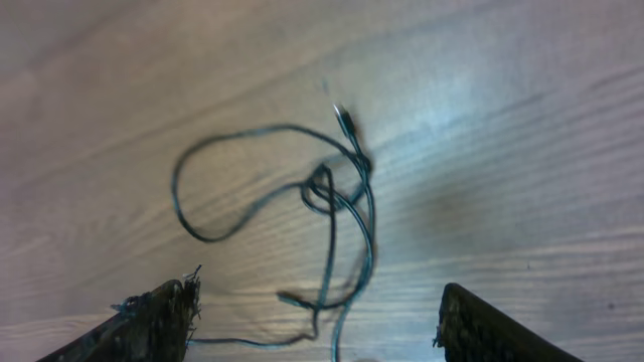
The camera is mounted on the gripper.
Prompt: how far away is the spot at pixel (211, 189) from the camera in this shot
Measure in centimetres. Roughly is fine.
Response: 38 centimetres

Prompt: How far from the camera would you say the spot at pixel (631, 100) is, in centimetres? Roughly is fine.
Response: 25 centimetres

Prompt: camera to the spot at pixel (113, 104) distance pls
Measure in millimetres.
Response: 426 millimetres

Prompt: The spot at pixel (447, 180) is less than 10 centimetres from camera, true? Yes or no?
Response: no

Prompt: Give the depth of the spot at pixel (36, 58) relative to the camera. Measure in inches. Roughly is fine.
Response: 19 inches

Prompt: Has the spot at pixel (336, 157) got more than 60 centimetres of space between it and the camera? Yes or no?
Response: no

